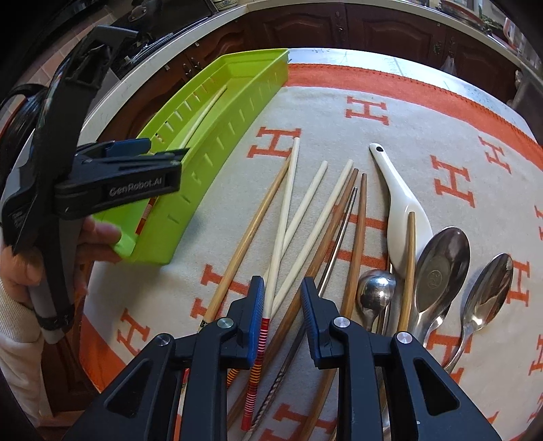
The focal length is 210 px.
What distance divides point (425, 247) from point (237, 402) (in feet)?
0.547

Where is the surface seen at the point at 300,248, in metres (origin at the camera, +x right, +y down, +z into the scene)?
(0.014, 0.011, 0.148)

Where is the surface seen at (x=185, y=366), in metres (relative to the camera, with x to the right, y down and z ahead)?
(-0.039, 0.054, 0.065)

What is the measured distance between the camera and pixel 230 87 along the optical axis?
0.256 m

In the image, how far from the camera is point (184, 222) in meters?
0.169

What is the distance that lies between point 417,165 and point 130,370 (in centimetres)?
23.0

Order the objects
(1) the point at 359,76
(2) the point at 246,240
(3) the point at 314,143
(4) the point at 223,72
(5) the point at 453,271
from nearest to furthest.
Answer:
(5) the point at 453,271, (2) the point at 246,240, (3) the point at 314,143, (1) the point at 359,76, (4) the point at 223,72

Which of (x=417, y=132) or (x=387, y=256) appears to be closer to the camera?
(x=387, y=256)

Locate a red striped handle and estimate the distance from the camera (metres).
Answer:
(277, 244), 0.150 metres

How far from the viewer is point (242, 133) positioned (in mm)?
199

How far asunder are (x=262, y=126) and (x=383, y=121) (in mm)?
128

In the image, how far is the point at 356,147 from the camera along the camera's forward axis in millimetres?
168

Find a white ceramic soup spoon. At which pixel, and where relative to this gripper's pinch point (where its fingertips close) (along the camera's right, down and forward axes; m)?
(402, 217), offset (0.079, -0.046, -0.008)

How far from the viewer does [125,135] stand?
289 millimetres

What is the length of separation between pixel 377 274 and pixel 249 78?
31.8 cm

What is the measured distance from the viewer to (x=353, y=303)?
12.3 centimetres

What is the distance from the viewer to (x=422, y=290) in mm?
106

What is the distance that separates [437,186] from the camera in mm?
139

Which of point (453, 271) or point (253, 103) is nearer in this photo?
point (453, 271)
